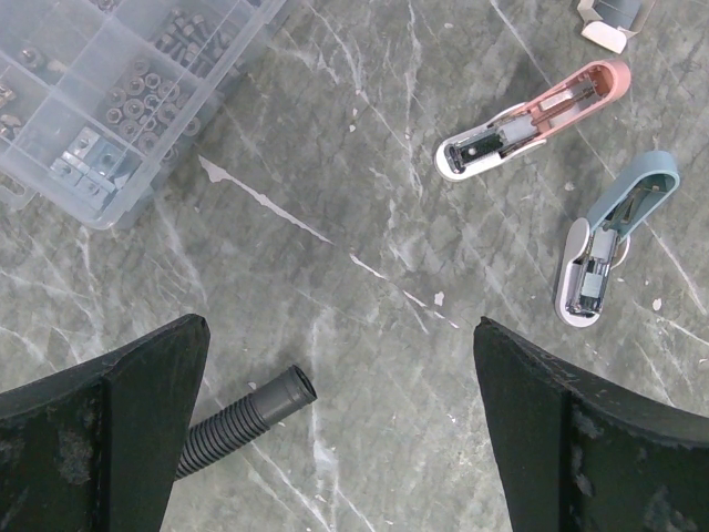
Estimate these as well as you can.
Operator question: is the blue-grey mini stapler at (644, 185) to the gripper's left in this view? No.
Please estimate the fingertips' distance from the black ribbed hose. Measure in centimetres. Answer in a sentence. That's about 15.3cm.
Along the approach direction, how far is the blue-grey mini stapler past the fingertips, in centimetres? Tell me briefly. Looks like 11.4cm.
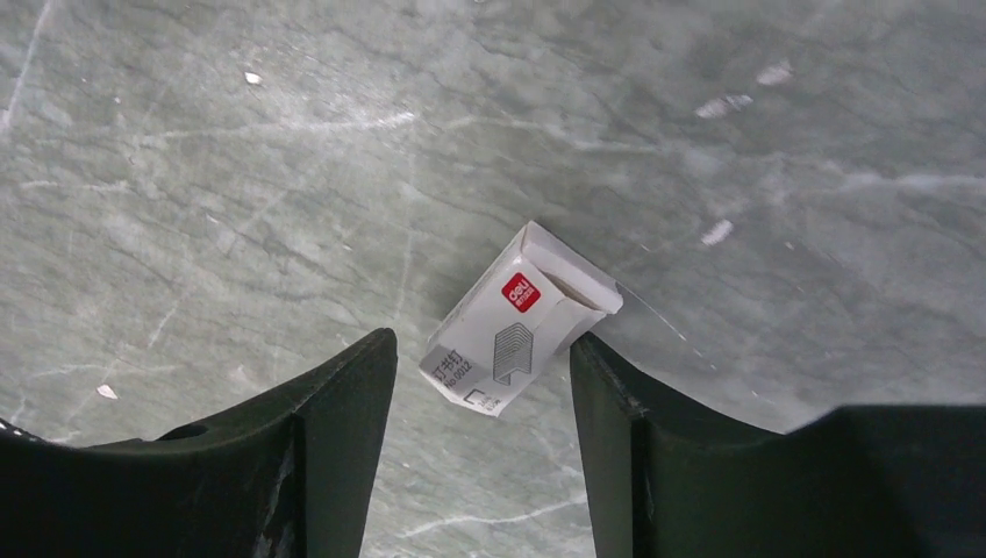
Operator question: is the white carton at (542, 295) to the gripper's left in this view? No.
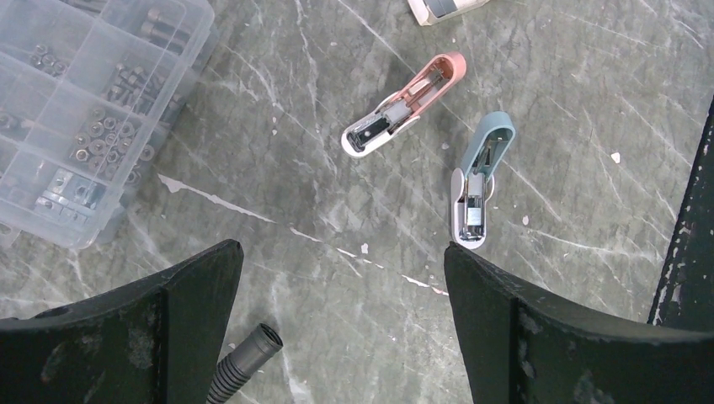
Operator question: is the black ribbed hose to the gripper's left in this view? Yes.
